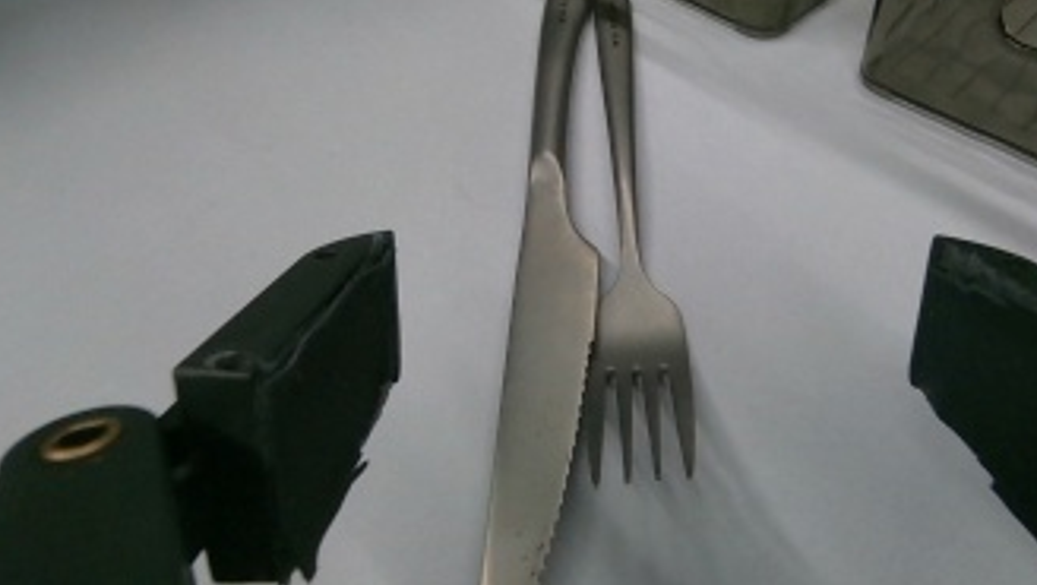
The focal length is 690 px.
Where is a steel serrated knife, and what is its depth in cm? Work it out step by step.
Location: (558, 257)
Opposite edges: (517, 280), (595, 289)
Apparent size = √((595 - 517)² + (289 - 280)²) = 79 px
Real size ≈ 2.0 cm
Depth = focal length × real size / apparent size = 690 × 2.0 / 79 = 17.5 cm
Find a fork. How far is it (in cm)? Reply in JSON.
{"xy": [640, 352], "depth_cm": 15.3}
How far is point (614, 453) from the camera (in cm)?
14.2
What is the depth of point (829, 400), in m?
0.14
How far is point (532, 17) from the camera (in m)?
0.25
